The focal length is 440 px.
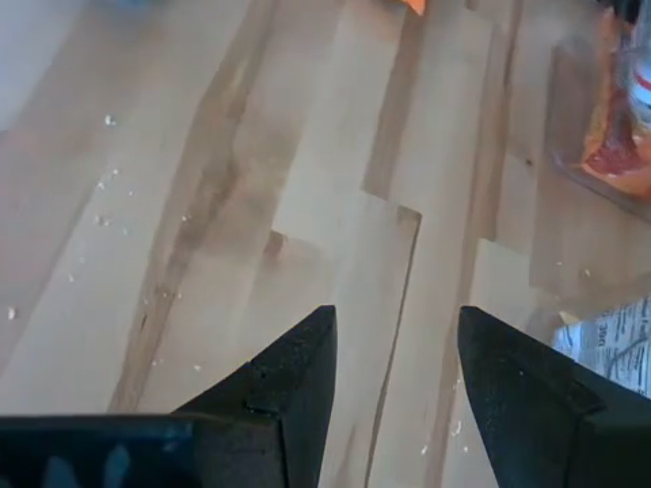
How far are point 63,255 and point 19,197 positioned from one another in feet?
0.112

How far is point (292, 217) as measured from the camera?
0.252 meters

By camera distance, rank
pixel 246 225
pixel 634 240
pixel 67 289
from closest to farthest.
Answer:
1. pixel 67 289
2. pixel 246 225
3. pixel 634 240

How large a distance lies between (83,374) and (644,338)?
0.255 meters

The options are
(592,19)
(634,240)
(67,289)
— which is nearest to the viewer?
(67,289)

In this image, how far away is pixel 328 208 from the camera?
260 millimetres

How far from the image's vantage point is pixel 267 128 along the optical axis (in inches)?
10.31

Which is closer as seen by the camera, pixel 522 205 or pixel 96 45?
pixel 96 45

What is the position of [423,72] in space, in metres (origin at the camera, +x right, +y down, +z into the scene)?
(0.071, -0.122, 0.309)

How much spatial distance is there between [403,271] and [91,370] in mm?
168

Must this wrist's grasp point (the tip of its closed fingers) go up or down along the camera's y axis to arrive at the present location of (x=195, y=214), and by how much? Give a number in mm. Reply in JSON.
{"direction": "up", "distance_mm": 35}

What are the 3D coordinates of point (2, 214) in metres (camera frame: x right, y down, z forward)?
(-0.147, -0.013, 0.211)

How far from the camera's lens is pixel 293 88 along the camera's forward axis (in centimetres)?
27.4

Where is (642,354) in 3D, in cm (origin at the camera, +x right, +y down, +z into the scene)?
(14.3, 5.0, 18.6)

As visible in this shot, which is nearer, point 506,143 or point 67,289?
point 67,289

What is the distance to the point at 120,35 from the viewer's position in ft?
0.822

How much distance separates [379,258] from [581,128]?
21.9 cm

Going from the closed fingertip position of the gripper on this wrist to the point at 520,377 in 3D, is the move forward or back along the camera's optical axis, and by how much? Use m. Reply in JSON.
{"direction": "back", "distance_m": 0.038}

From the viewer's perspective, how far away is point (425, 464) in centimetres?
23.7

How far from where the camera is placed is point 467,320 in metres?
0.097

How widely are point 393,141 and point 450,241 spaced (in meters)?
0.075

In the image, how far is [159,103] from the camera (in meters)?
0.247

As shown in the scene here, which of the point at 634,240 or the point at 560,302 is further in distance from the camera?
the point at 634,240

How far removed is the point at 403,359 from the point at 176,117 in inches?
7.30

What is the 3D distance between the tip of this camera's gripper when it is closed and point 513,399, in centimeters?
3.8

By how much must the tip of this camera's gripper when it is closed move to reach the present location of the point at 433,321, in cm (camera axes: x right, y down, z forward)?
(4.7, 2.7, 15.2)

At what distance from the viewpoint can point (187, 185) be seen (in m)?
0.240
